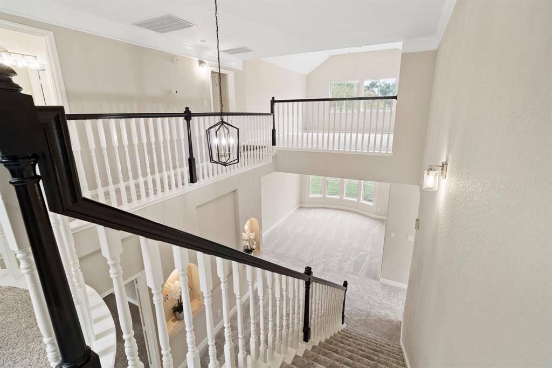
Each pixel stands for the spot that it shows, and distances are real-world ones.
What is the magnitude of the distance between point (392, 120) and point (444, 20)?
4734mm

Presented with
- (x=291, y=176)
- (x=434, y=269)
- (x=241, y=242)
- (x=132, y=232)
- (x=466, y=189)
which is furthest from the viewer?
(x=291, y=176)

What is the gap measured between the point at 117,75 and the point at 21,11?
3.68 feet

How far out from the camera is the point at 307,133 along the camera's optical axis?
5.48 m

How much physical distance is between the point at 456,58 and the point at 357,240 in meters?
7.07

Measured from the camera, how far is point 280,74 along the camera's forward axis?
27.5 feet

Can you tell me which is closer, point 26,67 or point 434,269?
point 434,269

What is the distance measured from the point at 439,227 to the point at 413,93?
120 inches

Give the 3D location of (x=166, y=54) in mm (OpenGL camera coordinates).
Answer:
(-1923, 2273, -4535)

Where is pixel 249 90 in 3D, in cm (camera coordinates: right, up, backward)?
(-72, 251, -697)

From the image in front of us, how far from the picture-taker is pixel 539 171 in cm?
77

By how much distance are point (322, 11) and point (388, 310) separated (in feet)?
19.1

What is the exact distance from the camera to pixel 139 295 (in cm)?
330

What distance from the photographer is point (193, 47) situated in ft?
16.3

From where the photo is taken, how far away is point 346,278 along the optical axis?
666 cm

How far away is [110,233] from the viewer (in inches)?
30.3

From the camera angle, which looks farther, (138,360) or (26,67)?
(26,67)

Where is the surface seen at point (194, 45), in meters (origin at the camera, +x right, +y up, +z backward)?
(-1.56, 2.66, -4.97)

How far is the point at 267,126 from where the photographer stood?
562 cm

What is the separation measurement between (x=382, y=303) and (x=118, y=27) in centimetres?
716

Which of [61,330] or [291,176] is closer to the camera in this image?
[61,330]

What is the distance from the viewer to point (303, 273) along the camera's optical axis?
236cm

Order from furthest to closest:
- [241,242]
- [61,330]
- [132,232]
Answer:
[241,242], [132,232], [61,330]
